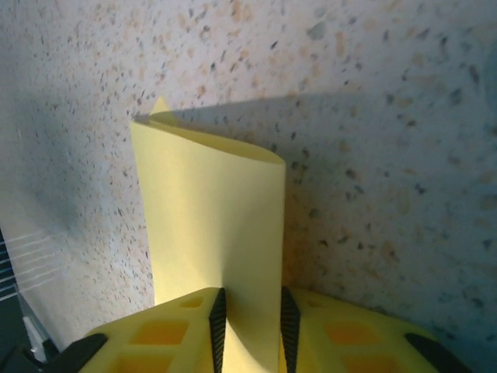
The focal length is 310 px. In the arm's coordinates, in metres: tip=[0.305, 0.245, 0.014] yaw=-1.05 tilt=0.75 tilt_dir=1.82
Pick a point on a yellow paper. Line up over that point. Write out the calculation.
Yellow paper: at (213, 189)
Where the gripper would land: (254, 302)
Offset right in the image ≈ -0.018 m
Offset up in the image ≈ 0.032 m
Image right, in the arm's axes = (cos(yaw), sin(yaw)) = (cos(-1.05), sin(-1.05)) = (0.498, -0.867)
Image up, in the arm's axes = (-sin(yaw), cos(yaw)) = (0.867, 0.498)
Move = offset right × image right + offset up × image up = -0.018 × (0.498, -0.867) + 0.032 × (0.867, 0.498) = (0.019, 0.032) m
New position = tip + move = (0.305, 0.245) + (0.019, 0.032) = (0.324, 0.277) m
Distance to move = √(0.019² + 0.032²) = 0.037 m
Lined up to begin with (within 0.02 m)? 0.037 ≥ 0.02, so no
